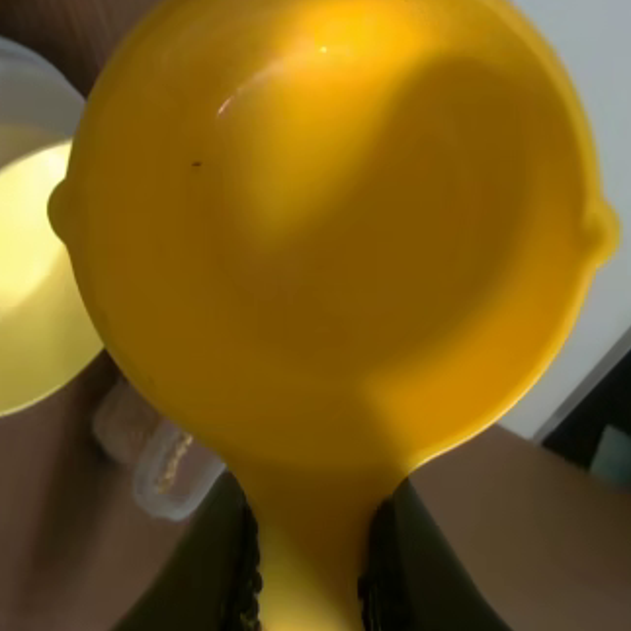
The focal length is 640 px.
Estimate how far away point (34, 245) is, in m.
0.288
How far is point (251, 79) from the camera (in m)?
0.091
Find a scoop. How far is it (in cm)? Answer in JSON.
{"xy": [335, 206], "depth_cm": 9.6}
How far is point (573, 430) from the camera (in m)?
0.956
